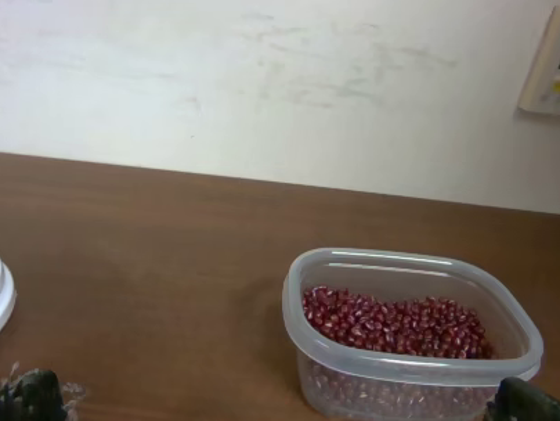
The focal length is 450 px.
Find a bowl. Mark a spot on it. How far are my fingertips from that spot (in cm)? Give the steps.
Where the fingertips would meet: pixel (280, 397), depth ≈ 9.5 cm
Bowl: pixel (362, 384), depth ≈ 26.6 cm
Ahead = object depth − fingertip depth = 26.6 − 9.5 = 17.1 cm
Right of the fingertips ≈ 4.9 cm
Down from the fingertips ≈ 5.5 cm
Distance = √(ahead² + right² + down²) = √(17.1² + 4.9² + 5.5²) = 18.6 cm
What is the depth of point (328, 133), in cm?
59.5
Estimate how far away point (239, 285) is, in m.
0.411
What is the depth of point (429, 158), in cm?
61.6
